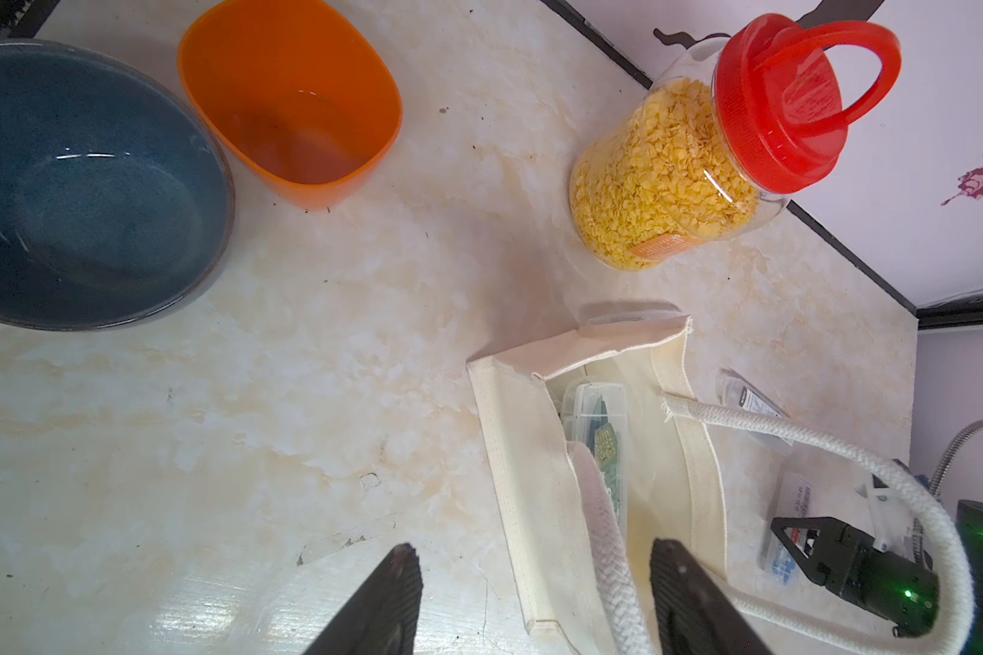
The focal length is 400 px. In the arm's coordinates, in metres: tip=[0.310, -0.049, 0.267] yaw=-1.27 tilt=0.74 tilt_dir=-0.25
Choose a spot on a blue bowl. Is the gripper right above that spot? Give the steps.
Blue bowl: at (94, 180)
Where the gripper would land: (393, 455)
Error right in the picture ≈ -0.189 m
Error up in the picture ≈ 0.170 m
Picture right, in the arm's axes = (cos(yaw), sin(yaw)) = (cos(-1.27), sin(-1.27)) = (0.296, -0.955)
Picture up, in the arm's axes = (-sin(yaw), cos(yaw)) = (0.955, 0.296)
Move = error right × picture right + error up × picture up = -0.189 × (0.296, -0.955) + 0.170 × (0.955, 0.296) = (0.106, 0.231) m
New position = tip + move = (0.310, -0.049) + (0.106, 0.231) = (0.416, 0.182) m
Distance to move = √(0.106² + 0.231²) = 0.254 m
Lined up (within 0.02 m)? 0.254 ≥ 0.02, so no
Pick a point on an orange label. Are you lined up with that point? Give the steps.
Orange label: at (667, 245)
Where the gripper would land: (393, 455)
Error right in the picture ≈ 0.216 m
Error up in the picture ≈ 0.170 m
Picture right, in the arm's axes = (cos(yaw), sin(yaw)) = (cos(-1.27), sin(-1.27)) = (0.296, -0.955)
Picture up, in the arm's axes = (-sin(yaw), cos(yaw)) = (0.955, 0.296)
Move = error right × picture right + error up × picture up = 0.216 × (0.296, -0.955) + 0.170 × (0.955, 0.296) = (0.226, -0.156) m
New position = tip + move = (0.310, -0.049) + (0.226, -0.156) = (0.536, -0.205) m
Distance to move = √(0.226² + (-0.156)²) = 0.275 m
Lined up (within 0.02 m)? 0.275 ≥ 0.02, so no
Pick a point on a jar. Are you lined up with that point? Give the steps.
Jar: at (736, 130)
Where the gripper would land: (393, 455)
Error right in the picture ≈ 0.179 m
Error up in the picture ≈ 0.201 m
Picture right, in the arm's axes = (cos(yaw), sin(yaw)) = (cos(-1.27), sin(-1.27)) = (0.296, -0.955)
Picture up, in the arm's axes = (-sin(yaw), cos(yaw)) = (0.955, 0.296)
Move = error right × picture right + error up × picture up = 0.179 × (0.296, -0.955) + 0.201 × (0.955, 0.296) = (0.245, -0.111) m
New position = tip + move = (0.310, -0.049) + (0.245, -0.111) = (0.555, -0.160) m
Distance to move = √(0.245² + (-0.111)²) = 0.269 m
Lined up (within 0.02 m)? 0.269 ≥ 0.02, so no
